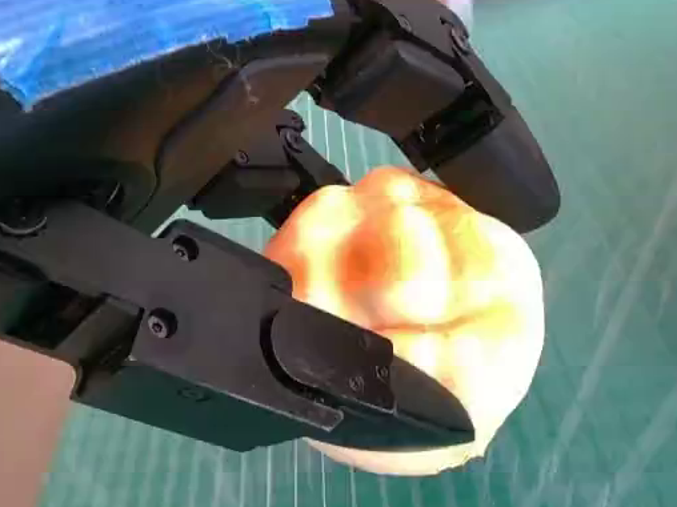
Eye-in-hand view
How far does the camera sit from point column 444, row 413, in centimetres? 9.7 centimetres
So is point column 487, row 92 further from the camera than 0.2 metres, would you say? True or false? false
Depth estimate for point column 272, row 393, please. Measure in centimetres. 7.5 centimetres
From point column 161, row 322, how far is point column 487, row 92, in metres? 0.086 metres
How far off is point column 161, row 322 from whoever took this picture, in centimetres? 6.9 centimetres
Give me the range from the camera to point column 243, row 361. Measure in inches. 2.9 inches
